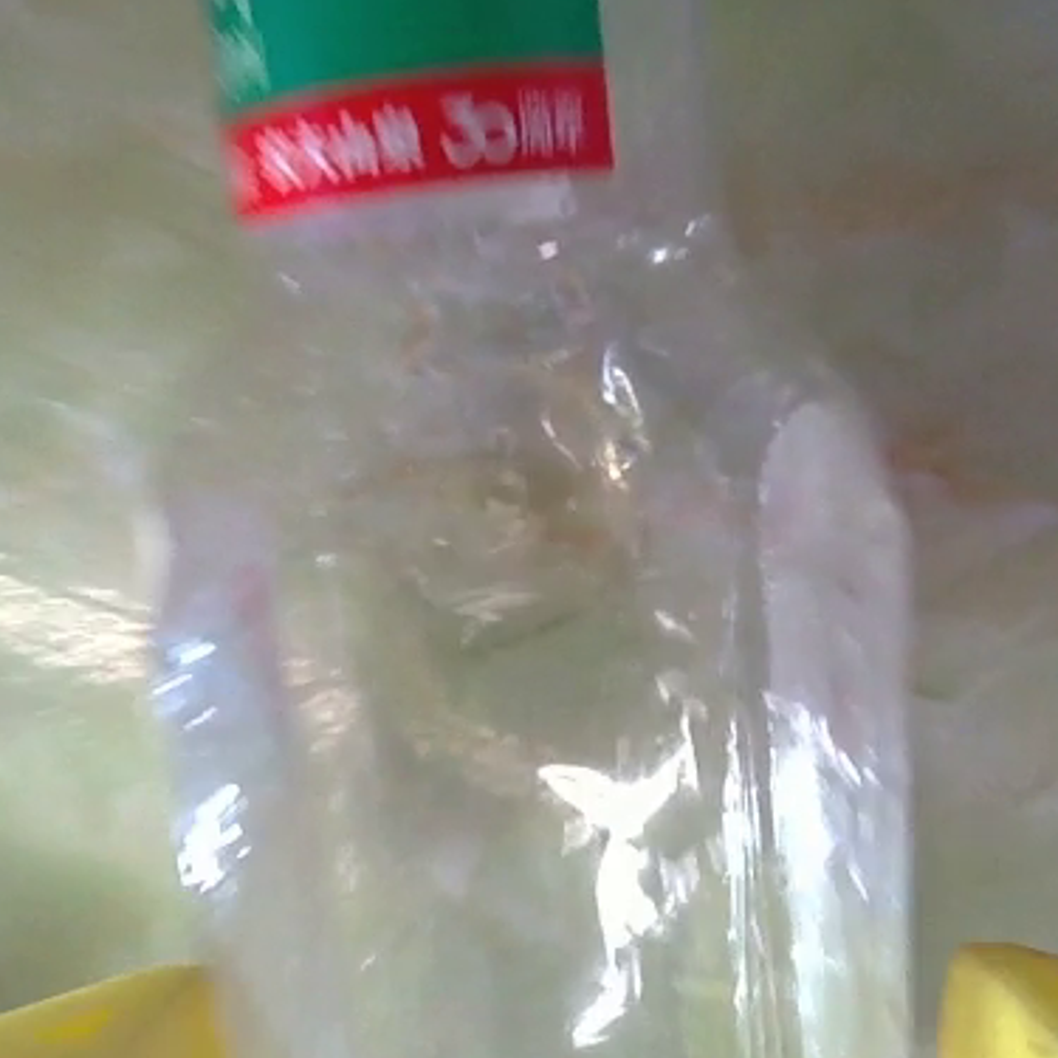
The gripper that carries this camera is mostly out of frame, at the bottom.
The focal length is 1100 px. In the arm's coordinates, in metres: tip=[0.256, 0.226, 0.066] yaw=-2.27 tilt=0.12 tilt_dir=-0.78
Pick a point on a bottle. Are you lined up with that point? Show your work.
Bottle: at (531, 619)
Going straight down, the gripper lands at: (571, 726)
Offset right in the picture ≈ -0.004 m
Offset up in the picture ≈ 0.016 m
Picture right, in the arm's axes = (cos(yaw), sin(yaw)) = (cos(-2.27), sin(-2.27)) = (-0.644, -0.765)
Picture up, in the arm's axes = (-sin(yaw), cos(yaw)) = (0.765, -0.644)
Move = offset right × picture right + offset up × picture up = -0.004 × (-0.644, -0.765) + 0.016 × (0.765, -0.644) = (0.015, -0.007) m
Goal = tip + move = (0.256, 0.226) + (0.015, -0.007) = (0.271, 0.219) m
Distance to move = √(0.015² + (-0.007)²) = 0.017 m
Lined up (within 0.02 m)? 0.017 < 0.02, so yes
